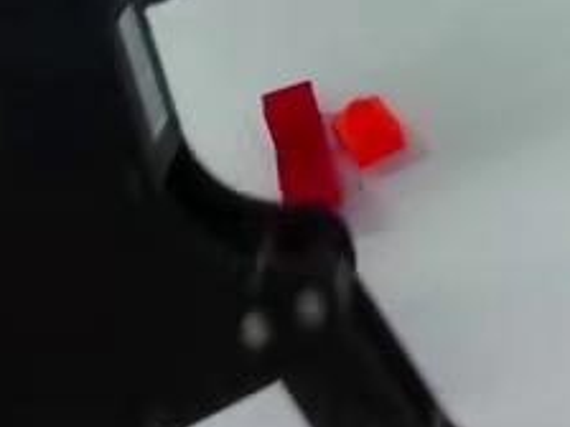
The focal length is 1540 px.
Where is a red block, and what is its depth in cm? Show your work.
Pixel: (370, 133)
Edges: (352, 102), (386, 159)
Size in the image = sqrt((386 - 352)**2 + (159 - 102)**2) = 66 px
True size ~ 1.8 cm
Depth = focal length * true size / size in the image = 1540 * 1.8 / 66 = 42.0 cm
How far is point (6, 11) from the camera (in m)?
0.215
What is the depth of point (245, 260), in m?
0.227
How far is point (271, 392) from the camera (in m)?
0.376
